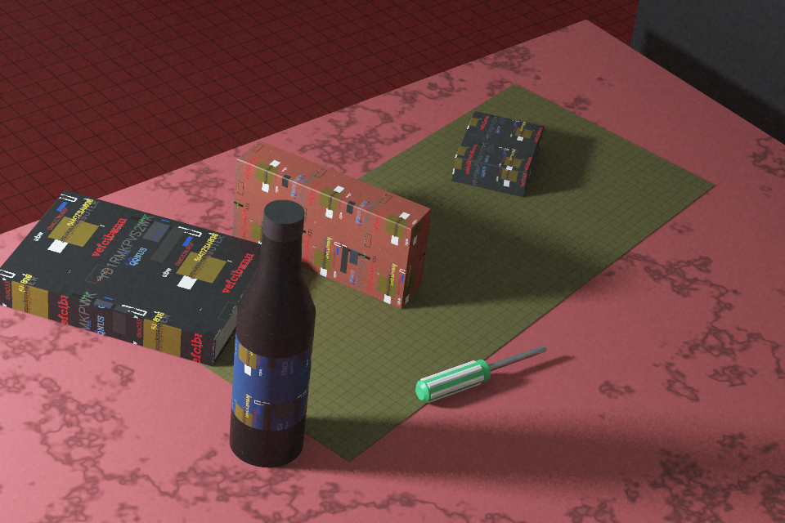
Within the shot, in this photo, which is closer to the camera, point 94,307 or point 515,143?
point 94,307

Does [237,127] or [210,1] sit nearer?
[237,127]

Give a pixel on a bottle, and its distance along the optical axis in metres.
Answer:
[273, 346], 1.384 metres

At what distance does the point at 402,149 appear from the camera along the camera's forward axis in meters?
1.837

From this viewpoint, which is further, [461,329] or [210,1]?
[210,1]

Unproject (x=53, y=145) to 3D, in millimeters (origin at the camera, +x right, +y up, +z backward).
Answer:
(-570, 195, -3089)

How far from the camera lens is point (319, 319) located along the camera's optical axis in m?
1.612

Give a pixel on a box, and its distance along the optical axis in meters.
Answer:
[497,154], 1.794 meters

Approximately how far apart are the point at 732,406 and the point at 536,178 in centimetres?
35.2

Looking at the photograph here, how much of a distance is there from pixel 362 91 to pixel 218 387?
1838mm

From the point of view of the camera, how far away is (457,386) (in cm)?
154.0

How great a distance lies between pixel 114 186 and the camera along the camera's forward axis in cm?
301.4

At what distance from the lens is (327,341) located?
62.59 inches

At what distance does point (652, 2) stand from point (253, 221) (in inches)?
27.16

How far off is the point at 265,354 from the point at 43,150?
1774 millimetres

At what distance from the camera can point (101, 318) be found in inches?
61.27

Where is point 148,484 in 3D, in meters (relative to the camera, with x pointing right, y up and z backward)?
(-0.190, -0.174, -1.433)

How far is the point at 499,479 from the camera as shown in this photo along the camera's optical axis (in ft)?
4.844

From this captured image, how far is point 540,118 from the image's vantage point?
1906mm
